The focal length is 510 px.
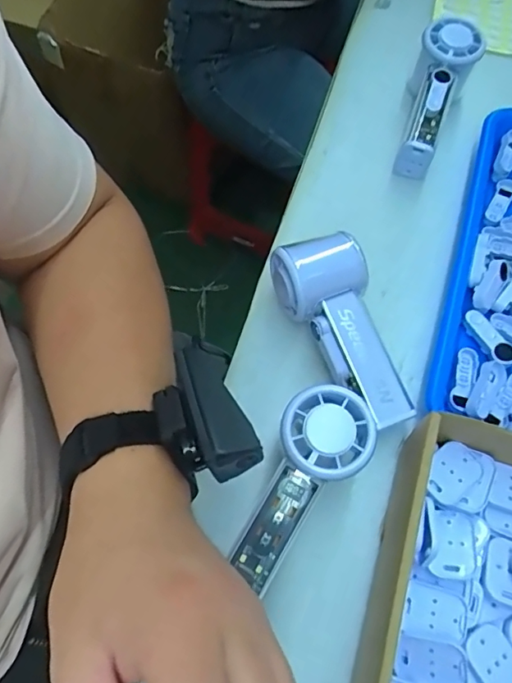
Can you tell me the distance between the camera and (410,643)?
11.67 inches

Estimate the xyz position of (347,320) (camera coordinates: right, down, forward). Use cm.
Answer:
(6.6, -1.5, 36.8)

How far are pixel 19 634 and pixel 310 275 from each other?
0.32m

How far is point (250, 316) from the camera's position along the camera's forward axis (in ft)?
1.36

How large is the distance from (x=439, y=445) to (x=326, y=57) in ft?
2.45

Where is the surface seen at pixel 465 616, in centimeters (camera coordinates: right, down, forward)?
(12.1, 15.9, 29.8)

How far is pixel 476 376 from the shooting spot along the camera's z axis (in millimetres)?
381

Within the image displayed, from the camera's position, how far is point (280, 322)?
15.84 inches

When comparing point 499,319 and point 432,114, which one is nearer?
point 499,319

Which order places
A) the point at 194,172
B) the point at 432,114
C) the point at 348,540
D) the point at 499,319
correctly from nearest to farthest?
the point at 348,540 < the point at 499,319 < the point at 432,114 < the point at 194,172

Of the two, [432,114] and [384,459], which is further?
[432,114]

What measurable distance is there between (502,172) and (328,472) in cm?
32.7

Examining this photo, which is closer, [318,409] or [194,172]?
[318,409]

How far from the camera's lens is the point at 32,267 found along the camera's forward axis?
0.35 meters

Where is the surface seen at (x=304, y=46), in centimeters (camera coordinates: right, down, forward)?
(7.9, -48.5, 84.0)

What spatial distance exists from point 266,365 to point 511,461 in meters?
0.18

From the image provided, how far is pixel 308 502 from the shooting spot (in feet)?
1.03

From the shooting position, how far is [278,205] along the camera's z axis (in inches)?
44.82

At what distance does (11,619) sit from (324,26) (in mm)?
900

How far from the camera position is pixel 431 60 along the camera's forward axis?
1.575ft

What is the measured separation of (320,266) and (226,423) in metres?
0.15

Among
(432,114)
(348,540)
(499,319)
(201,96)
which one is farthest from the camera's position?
(201,96)

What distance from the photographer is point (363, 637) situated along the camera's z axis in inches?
12.70
